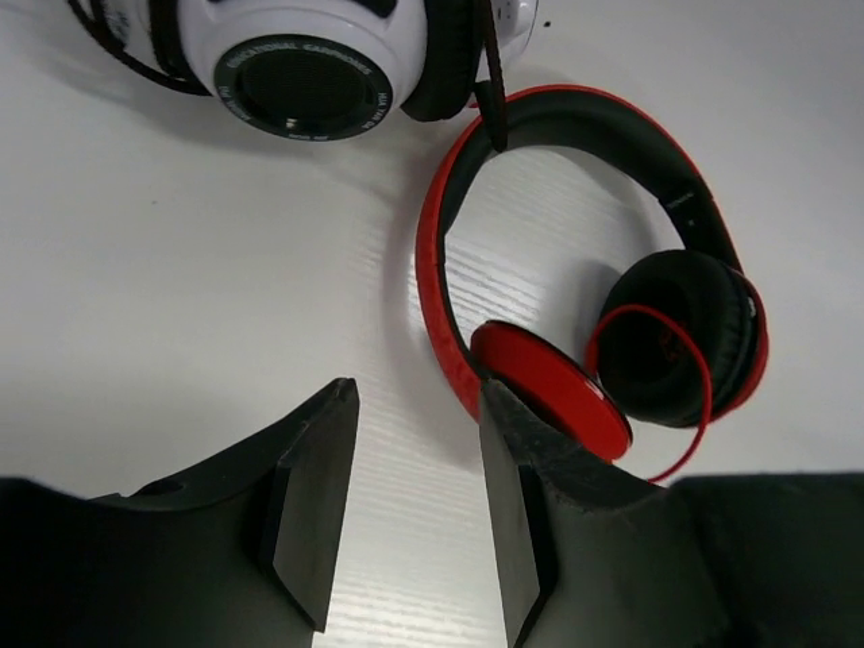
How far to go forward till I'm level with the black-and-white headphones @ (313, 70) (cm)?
11.0 cm
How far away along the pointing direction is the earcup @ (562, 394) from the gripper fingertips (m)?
0.031 m
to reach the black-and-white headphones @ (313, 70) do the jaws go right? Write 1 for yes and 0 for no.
0
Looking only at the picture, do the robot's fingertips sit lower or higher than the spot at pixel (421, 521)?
higher
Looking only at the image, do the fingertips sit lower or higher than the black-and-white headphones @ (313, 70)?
lower
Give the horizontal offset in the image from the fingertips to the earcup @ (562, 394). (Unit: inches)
right: 2.2 in
